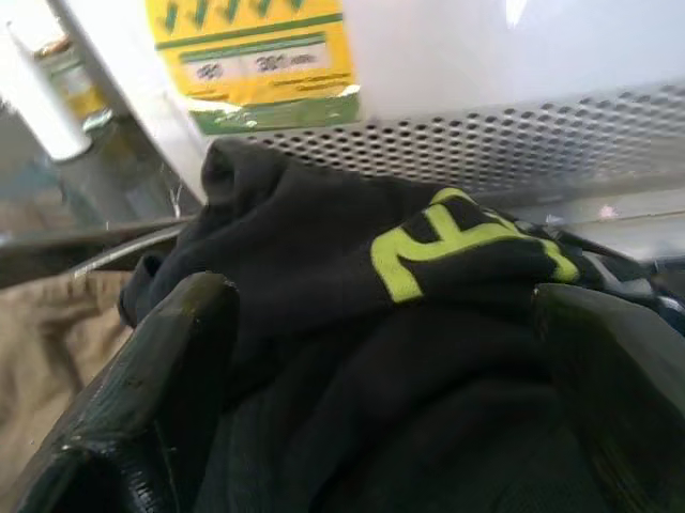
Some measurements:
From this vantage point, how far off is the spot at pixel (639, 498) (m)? It's 0.065 m away.
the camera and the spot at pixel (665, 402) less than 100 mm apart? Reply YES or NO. YES
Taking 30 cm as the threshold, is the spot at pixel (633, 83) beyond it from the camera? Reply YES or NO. NO
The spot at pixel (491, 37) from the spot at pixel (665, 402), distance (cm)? roughly 14.7 cm
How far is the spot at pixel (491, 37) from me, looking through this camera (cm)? Close to 16.4 cm.
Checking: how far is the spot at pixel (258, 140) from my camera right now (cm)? Maybe 21.2 cm.
